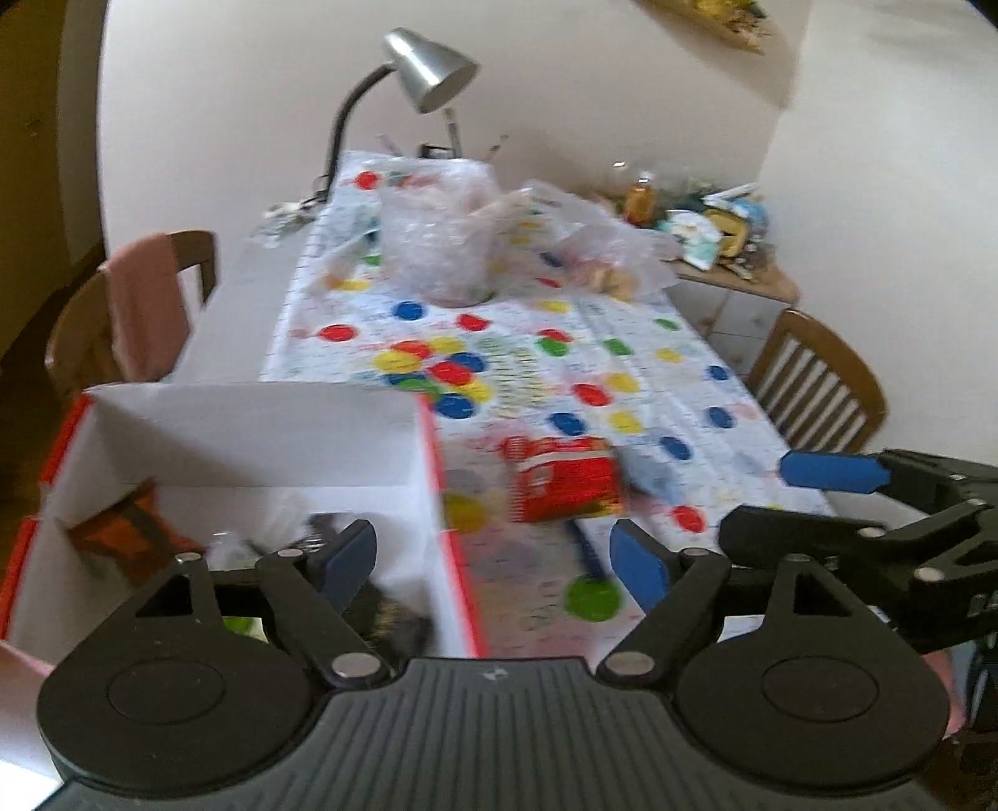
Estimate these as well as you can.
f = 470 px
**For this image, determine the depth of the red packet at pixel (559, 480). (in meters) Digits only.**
0.388

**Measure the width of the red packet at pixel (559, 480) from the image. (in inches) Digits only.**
3.6

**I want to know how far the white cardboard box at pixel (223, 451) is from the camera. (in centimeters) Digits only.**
30.5

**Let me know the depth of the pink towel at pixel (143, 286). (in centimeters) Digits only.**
54.7

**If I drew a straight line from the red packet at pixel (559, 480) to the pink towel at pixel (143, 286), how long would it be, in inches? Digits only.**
26.1

